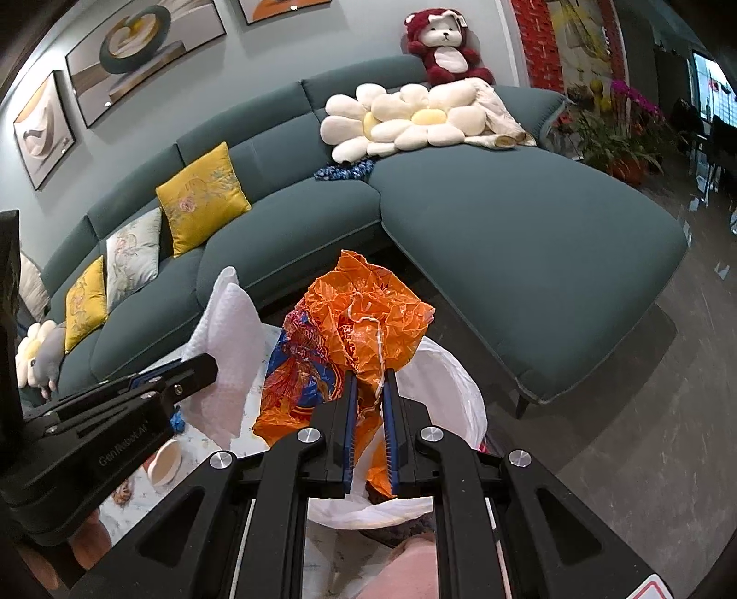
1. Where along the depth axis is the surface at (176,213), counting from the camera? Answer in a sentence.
The surface at (176,213) appears at a camera distance of 101.4 centimeters.
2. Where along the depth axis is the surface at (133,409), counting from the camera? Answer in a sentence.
The surface at (133,409) appears at a camera distance of 7.1 centimeters.
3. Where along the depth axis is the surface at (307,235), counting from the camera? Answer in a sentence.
The surface at (307,235) appears at a camera distance of 87.1 centimeters.
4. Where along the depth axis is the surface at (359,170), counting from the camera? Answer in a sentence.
The surface at (359,170) appears at a camera distance of 100.6 centimeters.
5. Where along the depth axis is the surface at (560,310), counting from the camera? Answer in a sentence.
The surface at (560,310) appears at a camera distance of 41.4 centimeters.
